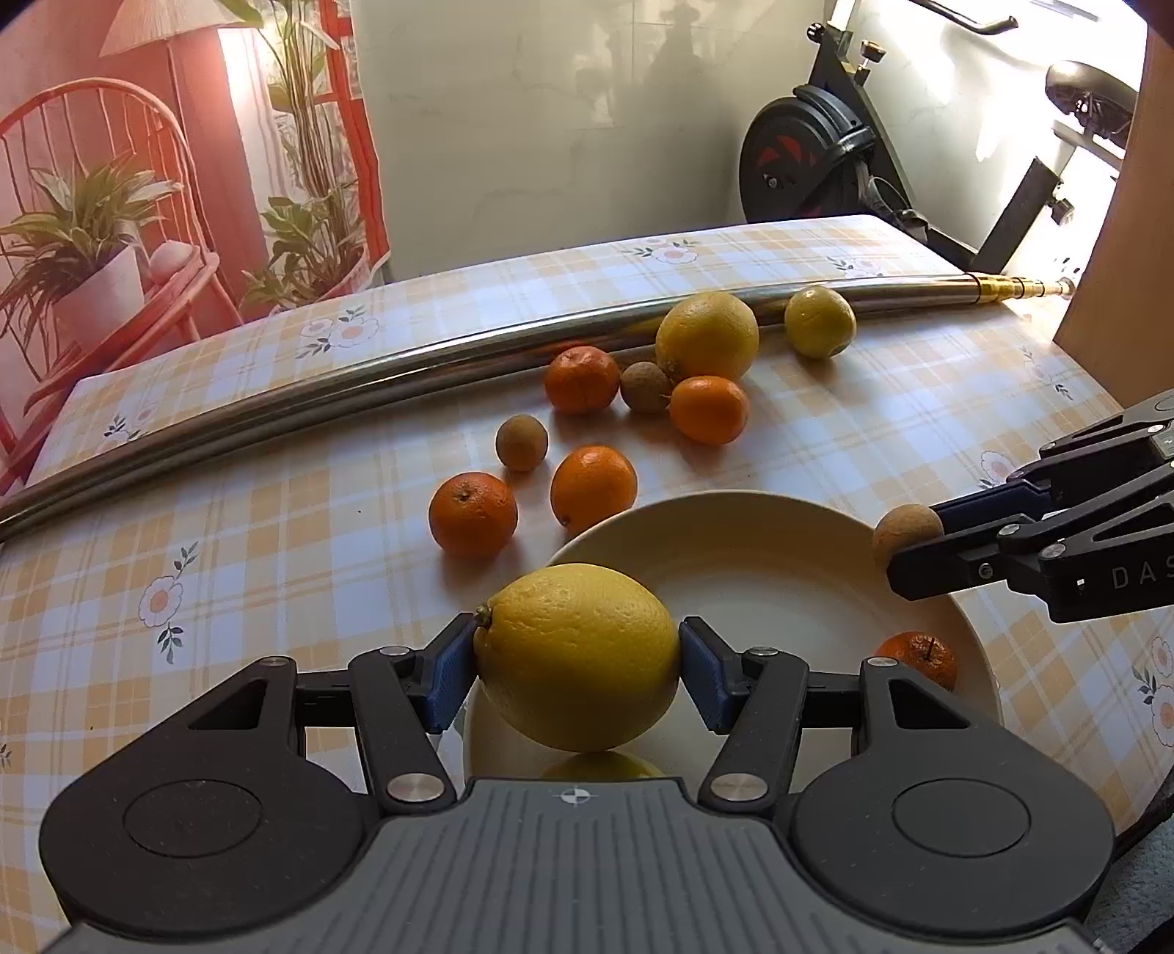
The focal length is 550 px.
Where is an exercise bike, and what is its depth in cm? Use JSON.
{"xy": [843, 158], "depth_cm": 89.7}
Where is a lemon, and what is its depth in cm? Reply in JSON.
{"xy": [577, 654], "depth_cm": 12.0}
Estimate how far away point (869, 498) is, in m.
0.257
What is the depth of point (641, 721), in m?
0.125
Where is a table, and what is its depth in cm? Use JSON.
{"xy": [916, 410], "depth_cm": 30.1}
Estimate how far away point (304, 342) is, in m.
0.366
